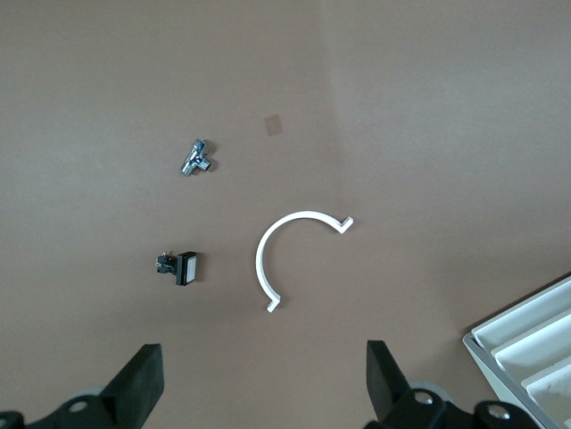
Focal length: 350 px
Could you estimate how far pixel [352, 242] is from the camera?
555 mm
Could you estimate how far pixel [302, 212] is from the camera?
549 mm
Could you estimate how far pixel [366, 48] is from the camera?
522 mm
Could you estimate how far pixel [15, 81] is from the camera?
560 mm
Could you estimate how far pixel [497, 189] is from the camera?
532 mm
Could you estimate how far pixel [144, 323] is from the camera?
592 mm
